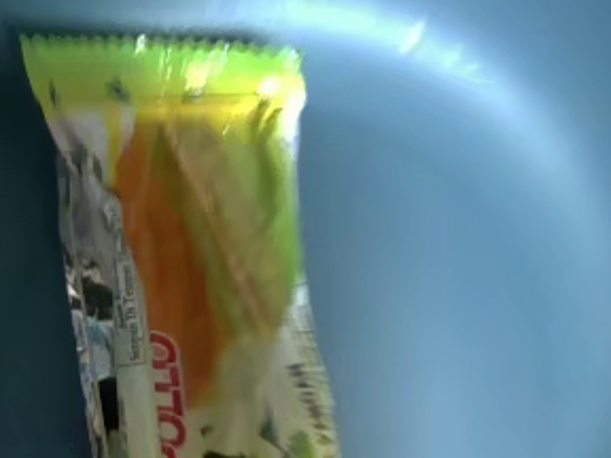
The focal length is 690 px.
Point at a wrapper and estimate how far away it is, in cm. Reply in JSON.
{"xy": [170, 111], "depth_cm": 11.9}
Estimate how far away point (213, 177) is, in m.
0.118
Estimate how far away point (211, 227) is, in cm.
11.7
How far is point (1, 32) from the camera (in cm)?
11.3
